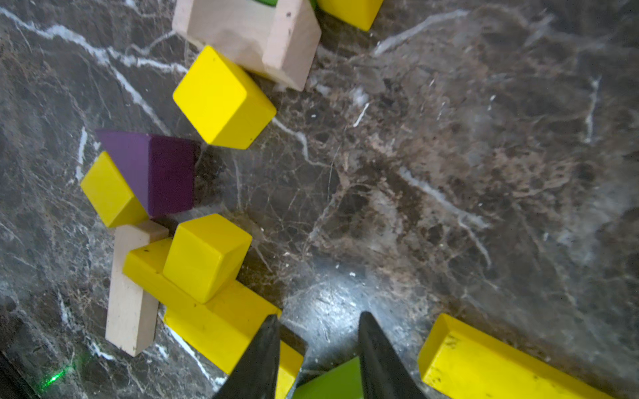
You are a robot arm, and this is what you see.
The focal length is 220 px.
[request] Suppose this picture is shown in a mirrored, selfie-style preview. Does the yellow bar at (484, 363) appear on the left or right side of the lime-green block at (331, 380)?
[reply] Left
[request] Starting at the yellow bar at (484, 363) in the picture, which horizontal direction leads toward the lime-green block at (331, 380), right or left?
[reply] Left
